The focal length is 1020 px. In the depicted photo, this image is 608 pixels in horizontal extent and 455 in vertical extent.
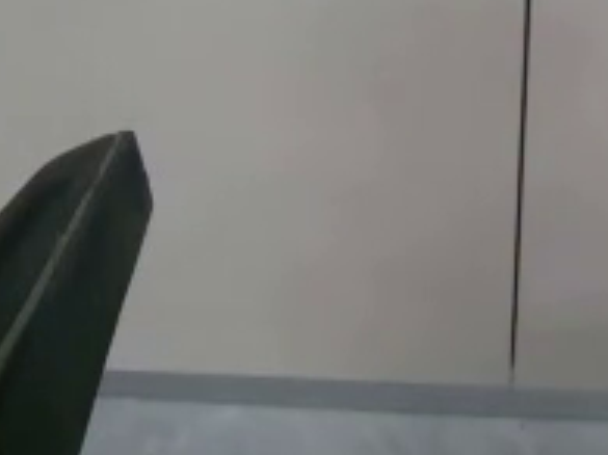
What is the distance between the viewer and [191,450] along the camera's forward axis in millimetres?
930

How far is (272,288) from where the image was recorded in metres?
0.743

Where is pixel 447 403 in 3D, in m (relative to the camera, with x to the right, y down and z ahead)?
(0.131, 0.157, 0.906)

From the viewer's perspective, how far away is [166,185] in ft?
2.229

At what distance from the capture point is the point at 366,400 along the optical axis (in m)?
0.921

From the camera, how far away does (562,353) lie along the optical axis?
75.2 centimetres

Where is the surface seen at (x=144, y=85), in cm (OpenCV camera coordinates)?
(-9.1, -8.4, 62.2)

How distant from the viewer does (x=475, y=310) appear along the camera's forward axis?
0.730 meters

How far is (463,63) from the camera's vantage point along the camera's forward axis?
1.873ft

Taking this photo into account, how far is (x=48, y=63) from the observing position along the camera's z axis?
62.2 centimetres

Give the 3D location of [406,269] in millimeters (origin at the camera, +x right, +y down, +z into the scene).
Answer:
(74, 29, 706)

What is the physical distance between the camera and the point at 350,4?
55.6cm
